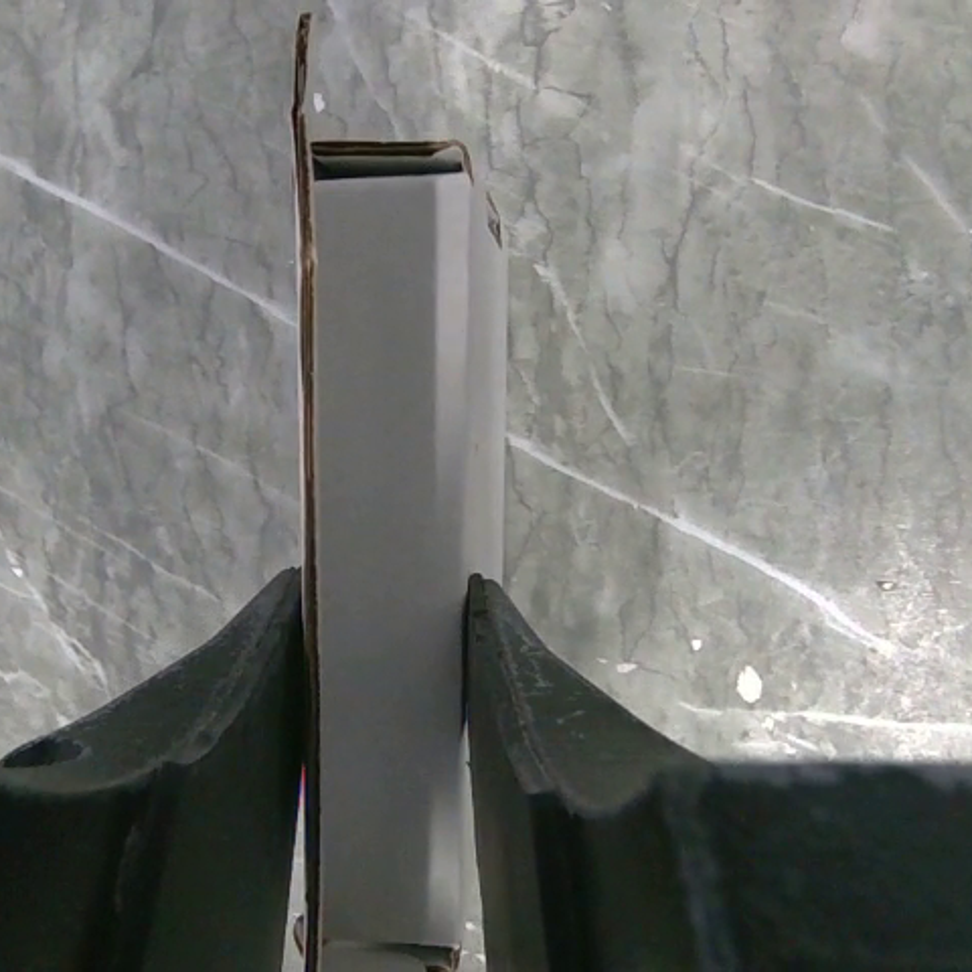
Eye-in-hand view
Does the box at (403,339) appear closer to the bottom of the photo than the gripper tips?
No.
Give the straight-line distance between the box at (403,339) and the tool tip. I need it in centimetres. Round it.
From the end effector fingertips to the box it is 5 centimeters.
